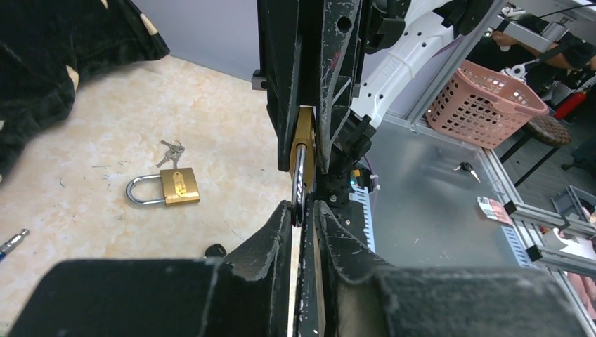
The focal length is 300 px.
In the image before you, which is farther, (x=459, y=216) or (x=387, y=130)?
(x=387, y=130)

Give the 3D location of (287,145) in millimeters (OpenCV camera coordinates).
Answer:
(-8, -12, 158)

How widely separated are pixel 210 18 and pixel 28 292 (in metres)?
0.632

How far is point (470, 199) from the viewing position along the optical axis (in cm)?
72.7

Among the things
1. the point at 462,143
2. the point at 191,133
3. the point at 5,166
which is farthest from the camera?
the point at 462,143

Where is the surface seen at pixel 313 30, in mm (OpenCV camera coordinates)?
(6, -75, 165)

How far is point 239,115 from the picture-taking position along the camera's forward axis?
659mm

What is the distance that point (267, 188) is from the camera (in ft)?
1.799

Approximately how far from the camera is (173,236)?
43.2 cm

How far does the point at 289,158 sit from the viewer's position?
0.158 meters

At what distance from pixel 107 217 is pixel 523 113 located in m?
0.962

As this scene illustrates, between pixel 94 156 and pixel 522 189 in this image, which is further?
pixel 522 189

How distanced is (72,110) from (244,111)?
1.028 feet

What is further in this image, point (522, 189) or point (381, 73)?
point (522, 189)

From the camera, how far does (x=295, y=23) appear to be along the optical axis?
16.1 centimetres

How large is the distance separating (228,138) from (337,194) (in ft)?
0.782

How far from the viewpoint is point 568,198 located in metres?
2.241

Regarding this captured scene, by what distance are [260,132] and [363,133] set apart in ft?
0.771

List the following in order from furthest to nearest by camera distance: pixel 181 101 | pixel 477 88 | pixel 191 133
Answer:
1. pixel 477 88
2. pixel 181 101
3. pixel 191 133

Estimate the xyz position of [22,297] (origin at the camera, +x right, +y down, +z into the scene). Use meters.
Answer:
(-0.307, 0.141, 0.330)

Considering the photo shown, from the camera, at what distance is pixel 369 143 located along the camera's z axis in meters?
0.523

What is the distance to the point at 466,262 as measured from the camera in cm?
58.2

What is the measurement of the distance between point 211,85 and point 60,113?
304 millimetres
